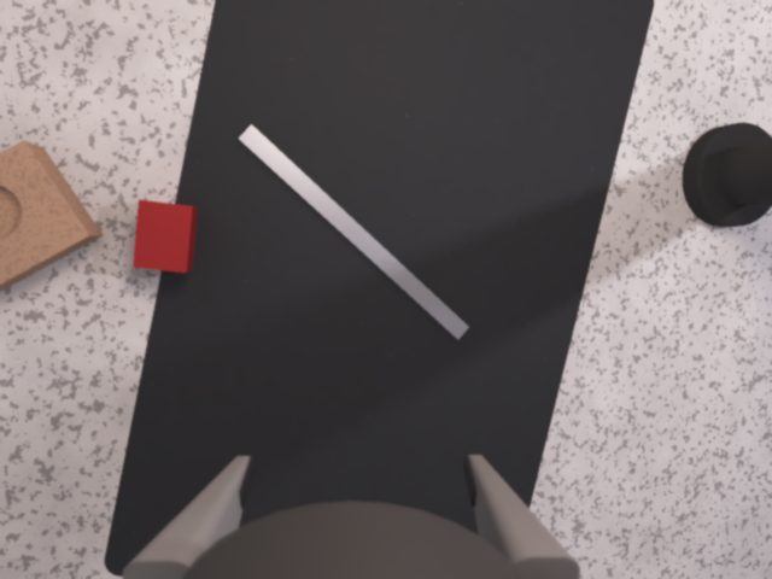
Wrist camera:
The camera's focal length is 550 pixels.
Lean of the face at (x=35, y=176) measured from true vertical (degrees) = 90
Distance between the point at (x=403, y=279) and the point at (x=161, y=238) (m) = 0.181
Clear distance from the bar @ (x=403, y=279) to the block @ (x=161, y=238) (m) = 0.057
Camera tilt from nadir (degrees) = 14
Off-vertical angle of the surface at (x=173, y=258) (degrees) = 90
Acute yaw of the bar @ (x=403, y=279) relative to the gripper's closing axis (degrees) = 42
